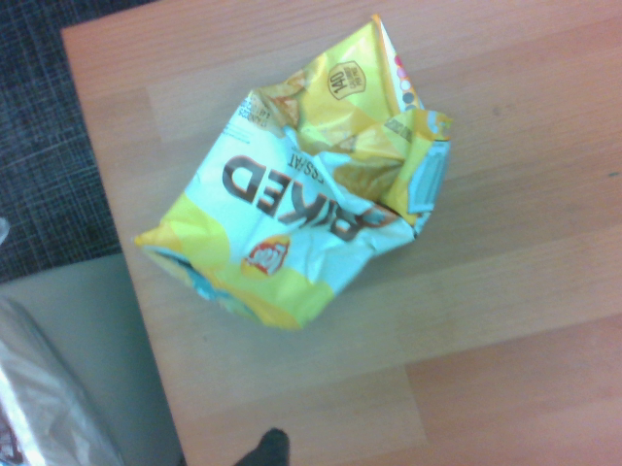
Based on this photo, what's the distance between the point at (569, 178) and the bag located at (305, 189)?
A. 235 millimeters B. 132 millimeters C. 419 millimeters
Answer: B. 132 millimeters
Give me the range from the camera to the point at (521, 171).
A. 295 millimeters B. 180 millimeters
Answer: A. 295 millimeters
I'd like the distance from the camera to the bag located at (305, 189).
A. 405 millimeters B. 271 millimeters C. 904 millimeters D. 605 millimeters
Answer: B. 271 millimeters
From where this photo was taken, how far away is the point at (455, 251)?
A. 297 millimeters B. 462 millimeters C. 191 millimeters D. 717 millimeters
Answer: A. 297 millimeters
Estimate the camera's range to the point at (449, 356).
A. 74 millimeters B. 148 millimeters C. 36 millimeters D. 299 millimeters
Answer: D. 299 millimeters
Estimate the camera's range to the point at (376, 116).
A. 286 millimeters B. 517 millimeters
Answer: A. 286 millimeters
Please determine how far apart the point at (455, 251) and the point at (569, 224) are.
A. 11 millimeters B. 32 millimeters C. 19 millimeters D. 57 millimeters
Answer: D. 57 millimeters
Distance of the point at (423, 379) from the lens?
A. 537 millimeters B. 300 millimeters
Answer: B. 300 millimeters
